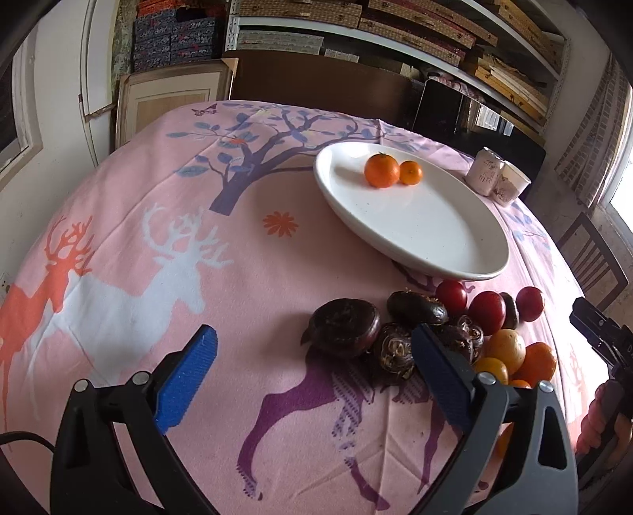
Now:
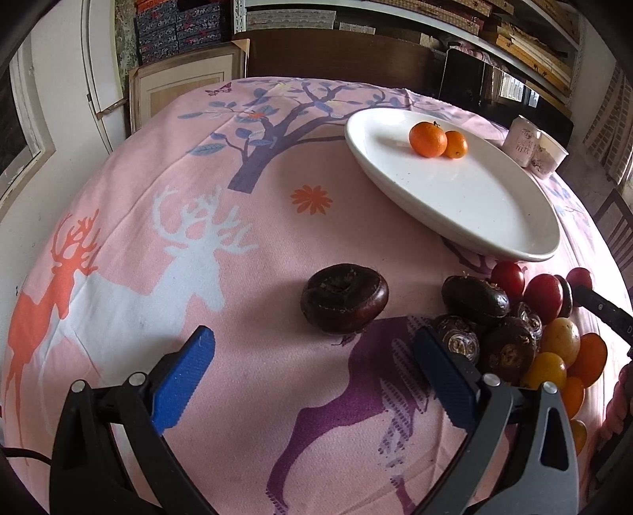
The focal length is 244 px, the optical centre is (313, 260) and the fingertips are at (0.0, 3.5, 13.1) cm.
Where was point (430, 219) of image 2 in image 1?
[380, 245]
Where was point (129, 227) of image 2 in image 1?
[122, 236]
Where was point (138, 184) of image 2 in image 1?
[129, 198]
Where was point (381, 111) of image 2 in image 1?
[349, 145]
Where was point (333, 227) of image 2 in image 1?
[297, 249]
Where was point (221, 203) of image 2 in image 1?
[203, 222]
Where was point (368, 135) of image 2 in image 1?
[333, 169]
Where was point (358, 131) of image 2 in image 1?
[325, 165]
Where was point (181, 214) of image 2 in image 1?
[168, 229]
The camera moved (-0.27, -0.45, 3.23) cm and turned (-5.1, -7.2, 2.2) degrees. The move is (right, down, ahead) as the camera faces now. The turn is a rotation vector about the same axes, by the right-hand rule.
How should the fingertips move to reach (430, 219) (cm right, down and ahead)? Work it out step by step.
Match in image 1: (380, 245)
Lens distortion: too large to triangulate
Depth by eye ≈ 14.2 cm
Right of the camera ≈ 7.5 cm
Down from the camera ≈ -2.6 cm
From the fingertips = (right, down, depth) − fingertips = (7.5, -2.6, 14.2) − (0.0, 3.5, 13.1) = (7.5, -6.1, 1.1) cm
Between the fingers? no
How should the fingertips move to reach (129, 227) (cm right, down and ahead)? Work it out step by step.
Match in image 1: (122, 236)
Lens distortion: too large to triangulate
Depth by eye ≈ 15.5 cm
Right of the camera ≈ -14.9 cm
Down from the camera ≈ -2.7 cm
From the fingertips = (right, down, depth) − fingertips = (-14.9, -2.7, 15.5) − (0.0, 3.5, 13.1) = (-14.9, -6.2, 2.4) cm
Between the fingers? no
